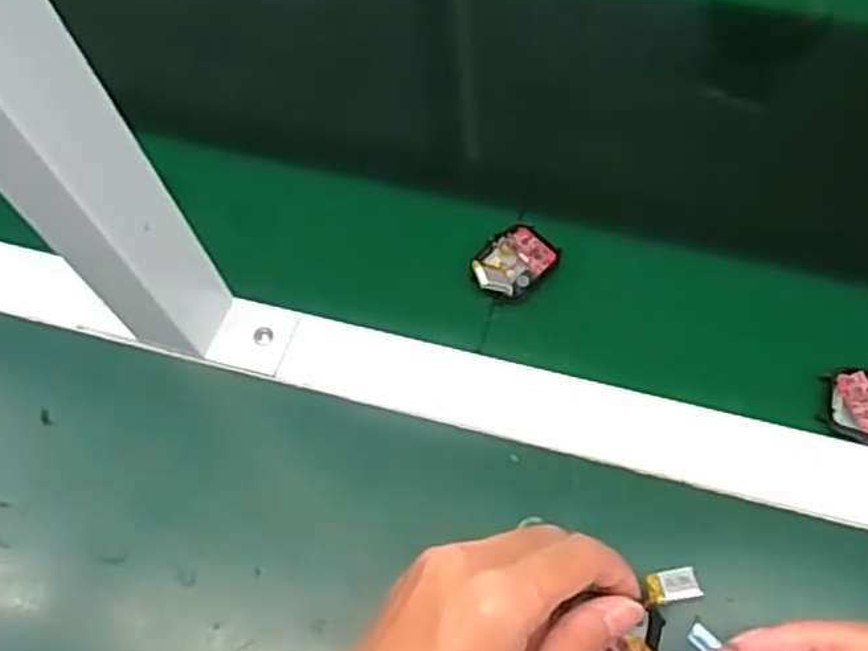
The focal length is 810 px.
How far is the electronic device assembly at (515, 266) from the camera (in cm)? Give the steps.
Endpoints: (479, 291), (542, 236)
Physical size ~ 4.7 cm
Apparent size = sqrt((542 - 479)**2 + (291 - 236)**2) = 84 px
Distance from the camera = focal length * physical size / apparent size = 810 * 4.7 / 84 = 45.3 cm
